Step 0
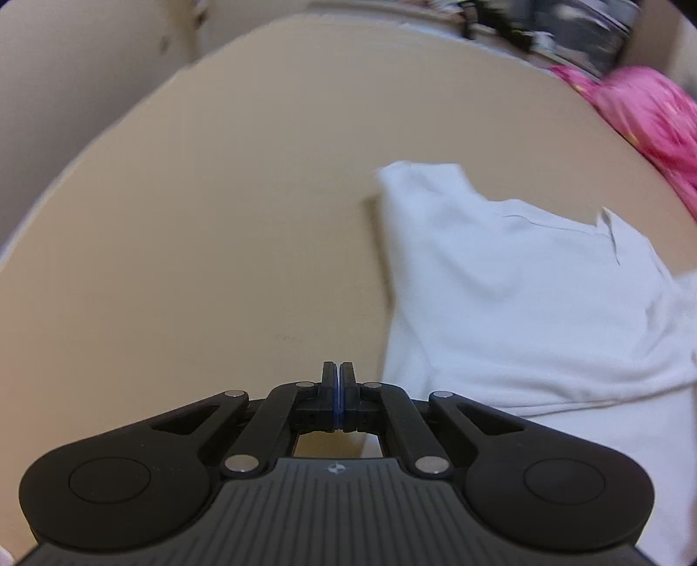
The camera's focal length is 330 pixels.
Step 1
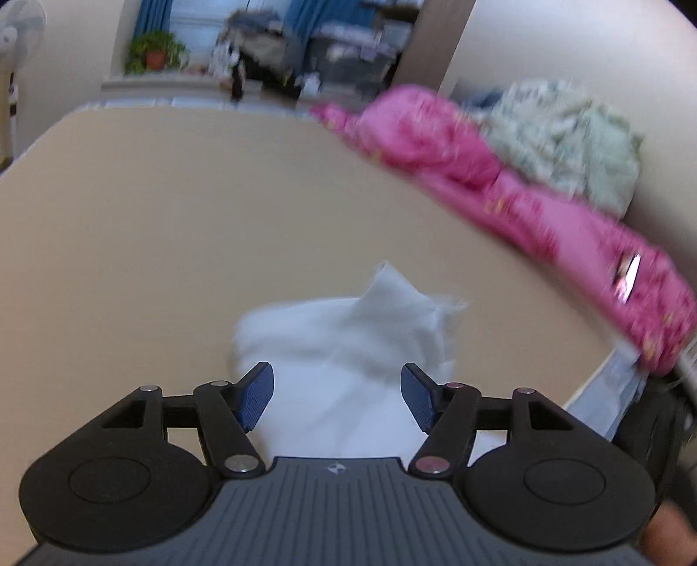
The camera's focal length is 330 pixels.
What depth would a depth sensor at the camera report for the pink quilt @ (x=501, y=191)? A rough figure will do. It's about 113 cm away.
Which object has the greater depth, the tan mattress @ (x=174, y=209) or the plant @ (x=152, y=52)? The plant, I'd say.
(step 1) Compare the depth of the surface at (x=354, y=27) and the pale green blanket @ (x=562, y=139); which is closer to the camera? Pretty sure it's the pale green blanket @ (x=562, y=139).
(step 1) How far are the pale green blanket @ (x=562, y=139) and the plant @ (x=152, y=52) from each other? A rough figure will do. Roughly 262 cm.
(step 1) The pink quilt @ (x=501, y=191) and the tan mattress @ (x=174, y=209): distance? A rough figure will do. Around 113 cm.
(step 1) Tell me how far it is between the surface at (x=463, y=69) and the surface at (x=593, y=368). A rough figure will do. My estimate is 257 cm.
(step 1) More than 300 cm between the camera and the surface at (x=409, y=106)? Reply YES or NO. NO
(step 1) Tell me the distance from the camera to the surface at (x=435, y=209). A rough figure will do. The camera is 106 cm from the surface at (x=435, y=209).
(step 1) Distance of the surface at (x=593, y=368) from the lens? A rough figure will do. Roughly 65 cm.
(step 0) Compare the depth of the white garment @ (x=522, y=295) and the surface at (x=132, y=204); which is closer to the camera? The white garment @ (x=522, y=295) is nearer the lens.
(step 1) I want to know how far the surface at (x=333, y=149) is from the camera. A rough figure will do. About 122 cm.
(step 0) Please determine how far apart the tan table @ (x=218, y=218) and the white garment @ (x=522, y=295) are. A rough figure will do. The distance is about 26 cm.
